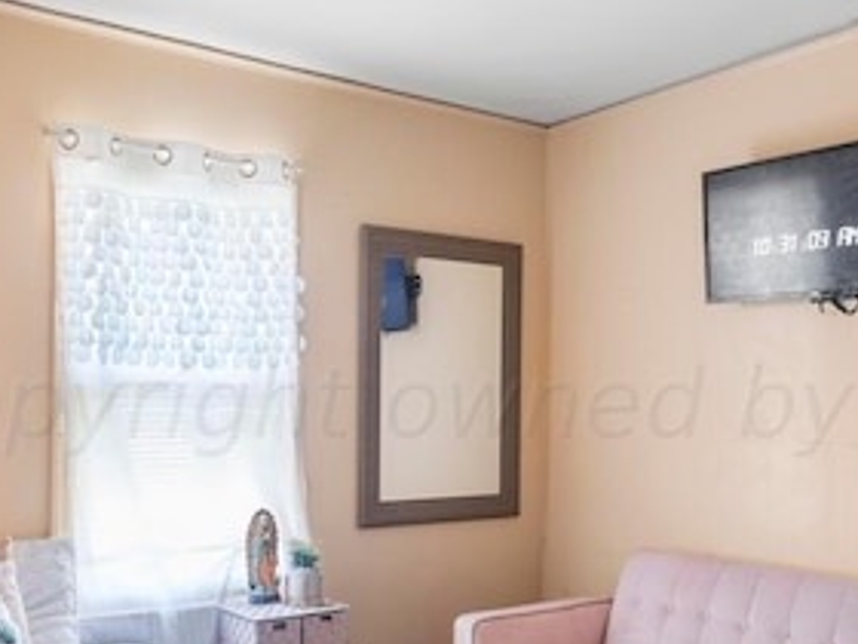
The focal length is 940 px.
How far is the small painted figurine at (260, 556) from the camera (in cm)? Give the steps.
Opposite edges: (262, 508), (261, 604)
True size ~ 33.3 cm
Size in the image = sqrt((262 - 261)**2 + (604 - 508)**2) = 96 px
Depth = focal length * true size / size in the image = 940 * 33.3 / 96 = 326.1 cm
